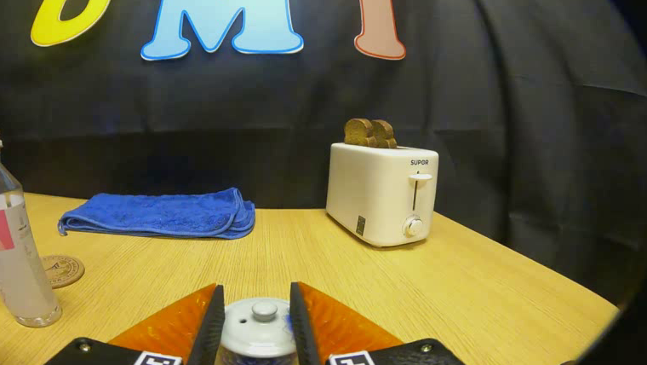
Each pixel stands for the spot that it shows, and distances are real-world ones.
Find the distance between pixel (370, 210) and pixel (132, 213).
41.0 cm
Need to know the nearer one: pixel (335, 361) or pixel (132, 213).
Pixel (335, 361)
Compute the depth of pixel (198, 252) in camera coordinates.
34.7 cm
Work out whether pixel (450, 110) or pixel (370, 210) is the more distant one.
Pixel (450, 110)
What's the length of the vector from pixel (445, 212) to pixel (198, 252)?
60.5 cm
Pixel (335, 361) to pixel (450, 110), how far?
72.1 cm
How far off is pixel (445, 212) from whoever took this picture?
67.9 cm
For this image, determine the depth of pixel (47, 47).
33.2 cm
